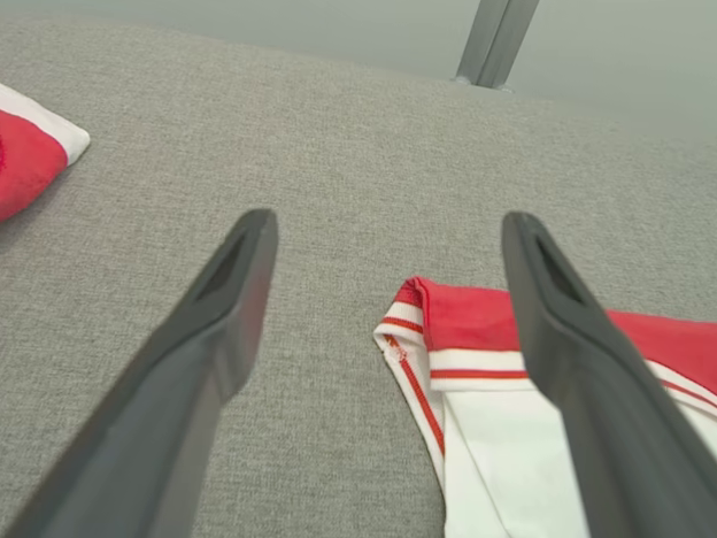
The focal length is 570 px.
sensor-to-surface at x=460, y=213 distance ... 31.8 cm
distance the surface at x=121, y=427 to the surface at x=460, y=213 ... 27.0 cm
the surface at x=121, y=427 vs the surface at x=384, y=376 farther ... The surface at x=384, y=376
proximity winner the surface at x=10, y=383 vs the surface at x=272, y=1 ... The surface at x=10, y=383
